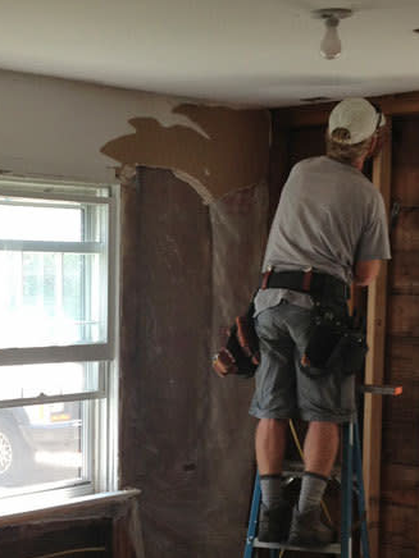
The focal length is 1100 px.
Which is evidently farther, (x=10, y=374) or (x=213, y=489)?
(x=213, y=489)

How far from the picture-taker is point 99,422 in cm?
494

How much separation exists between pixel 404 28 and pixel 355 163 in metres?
0.86

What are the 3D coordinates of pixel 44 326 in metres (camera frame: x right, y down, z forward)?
(-0.70, 0.20, 4.68)

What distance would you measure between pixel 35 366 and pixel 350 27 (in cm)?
198

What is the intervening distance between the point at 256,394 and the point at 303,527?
22.5 inches

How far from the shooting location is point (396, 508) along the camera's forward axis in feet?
16.8

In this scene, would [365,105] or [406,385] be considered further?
[406,385]

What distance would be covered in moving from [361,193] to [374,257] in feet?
0.85

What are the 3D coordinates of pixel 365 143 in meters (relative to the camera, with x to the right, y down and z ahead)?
(0.60, -0.51, 4.34)

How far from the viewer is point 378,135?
442cm

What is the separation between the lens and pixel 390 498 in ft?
16.8

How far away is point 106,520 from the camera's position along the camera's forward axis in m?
4.90

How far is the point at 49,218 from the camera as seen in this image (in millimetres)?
4724

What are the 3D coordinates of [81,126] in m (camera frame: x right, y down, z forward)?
(-0.54, -0.64, 4.75)

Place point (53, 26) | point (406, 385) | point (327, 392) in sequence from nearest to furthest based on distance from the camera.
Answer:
point (53, 26) < point (327, 392) < point (406, 385)

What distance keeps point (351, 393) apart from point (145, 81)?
1573 mm

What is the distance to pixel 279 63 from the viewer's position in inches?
168

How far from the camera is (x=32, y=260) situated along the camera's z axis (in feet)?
15.2

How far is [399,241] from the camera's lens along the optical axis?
517 centimetres

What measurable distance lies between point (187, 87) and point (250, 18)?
58.7 inches

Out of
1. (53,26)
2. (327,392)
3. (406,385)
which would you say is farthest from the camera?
(406,385)

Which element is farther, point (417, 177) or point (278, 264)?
point (417, 177)
